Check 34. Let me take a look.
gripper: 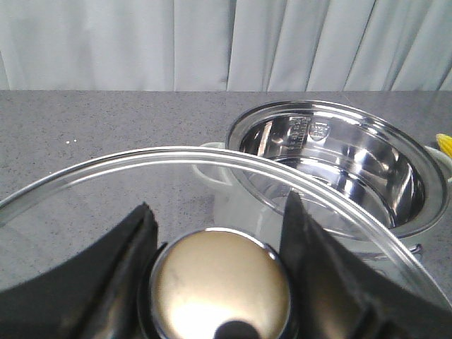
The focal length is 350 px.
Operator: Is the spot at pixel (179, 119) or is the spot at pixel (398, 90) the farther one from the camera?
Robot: The spot at pixel (398, 90).
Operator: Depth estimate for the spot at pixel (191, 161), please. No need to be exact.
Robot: 209 millimetres.
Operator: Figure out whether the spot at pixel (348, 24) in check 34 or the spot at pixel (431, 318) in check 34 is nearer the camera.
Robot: The spot at pixel (431, 318) in check 34.
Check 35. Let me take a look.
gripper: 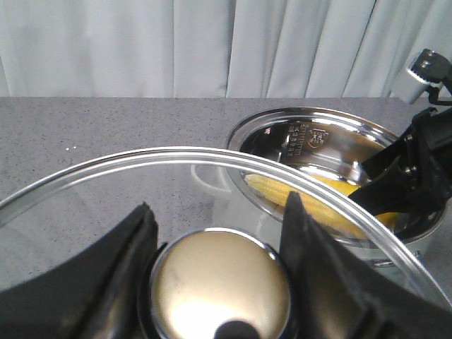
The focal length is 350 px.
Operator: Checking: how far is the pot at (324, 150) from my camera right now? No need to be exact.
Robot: 492 millimetres.
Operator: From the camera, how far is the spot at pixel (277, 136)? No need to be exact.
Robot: 471 millimetres.
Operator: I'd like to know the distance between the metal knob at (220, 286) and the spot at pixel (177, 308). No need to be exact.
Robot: 13 millimetres.
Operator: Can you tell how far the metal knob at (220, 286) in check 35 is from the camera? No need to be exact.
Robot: 95 millimetres.
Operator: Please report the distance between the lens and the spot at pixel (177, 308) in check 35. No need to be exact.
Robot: 90 millimetres.
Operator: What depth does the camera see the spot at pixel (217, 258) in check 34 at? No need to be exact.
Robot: 101 millimetres.
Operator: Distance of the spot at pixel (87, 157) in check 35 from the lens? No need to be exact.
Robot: 562 millimetres.
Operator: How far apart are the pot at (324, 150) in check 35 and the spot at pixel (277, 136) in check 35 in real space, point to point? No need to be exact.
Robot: 76 millimetres.
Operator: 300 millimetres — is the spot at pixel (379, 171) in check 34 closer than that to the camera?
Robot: No.
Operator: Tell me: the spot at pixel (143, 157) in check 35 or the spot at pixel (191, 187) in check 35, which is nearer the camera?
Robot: The spot at pixel (143, 157) in check 35.
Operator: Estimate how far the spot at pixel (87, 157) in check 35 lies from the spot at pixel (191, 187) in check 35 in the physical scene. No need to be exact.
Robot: 181 millimetres.
